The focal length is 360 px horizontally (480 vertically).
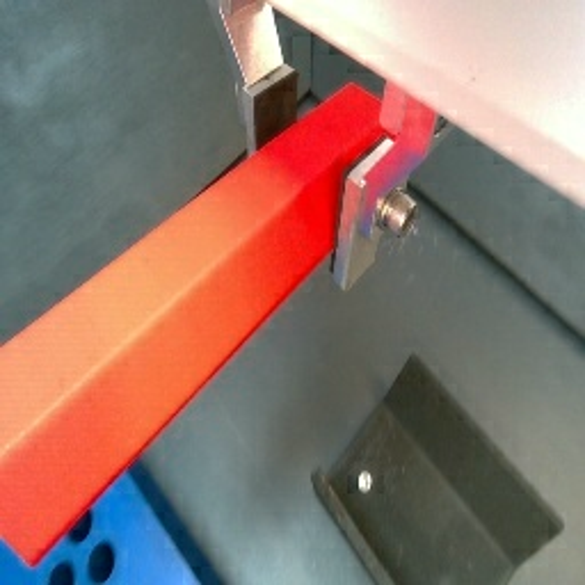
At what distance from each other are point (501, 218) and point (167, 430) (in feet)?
1.07

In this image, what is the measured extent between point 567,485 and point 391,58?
29.9 centimetres

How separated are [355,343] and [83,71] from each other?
312mm

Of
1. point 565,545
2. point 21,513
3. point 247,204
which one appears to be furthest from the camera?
point 565,545

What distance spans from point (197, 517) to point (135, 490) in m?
0.06

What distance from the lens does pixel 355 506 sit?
0.867 ft

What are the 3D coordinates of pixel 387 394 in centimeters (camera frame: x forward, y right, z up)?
(28.6, 8.2, -6.0)

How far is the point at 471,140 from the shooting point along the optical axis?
0.33 metres

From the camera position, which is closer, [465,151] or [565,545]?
[565,545]

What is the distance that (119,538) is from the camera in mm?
233

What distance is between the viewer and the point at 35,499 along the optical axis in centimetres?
8.4

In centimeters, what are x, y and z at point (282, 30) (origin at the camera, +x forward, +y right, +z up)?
(40.0, -0.4, 22.3)

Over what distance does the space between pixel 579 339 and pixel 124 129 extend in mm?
435

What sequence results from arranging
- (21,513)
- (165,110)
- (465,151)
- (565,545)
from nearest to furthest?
(21,513), (565,545), (465,151), (165,110)

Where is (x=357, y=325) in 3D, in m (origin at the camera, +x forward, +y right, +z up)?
(0.323, 0.065, -0.021)

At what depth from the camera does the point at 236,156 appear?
15.78 inches

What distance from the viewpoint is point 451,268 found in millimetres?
334

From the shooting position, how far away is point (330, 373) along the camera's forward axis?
31.0 cm

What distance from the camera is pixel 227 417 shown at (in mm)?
306

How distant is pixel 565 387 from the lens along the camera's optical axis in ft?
0.94

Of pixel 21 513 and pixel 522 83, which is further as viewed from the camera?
pixel 21 513

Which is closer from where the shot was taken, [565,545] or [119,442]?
[119,442]

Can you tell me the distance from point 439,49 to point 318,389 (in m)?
0.26
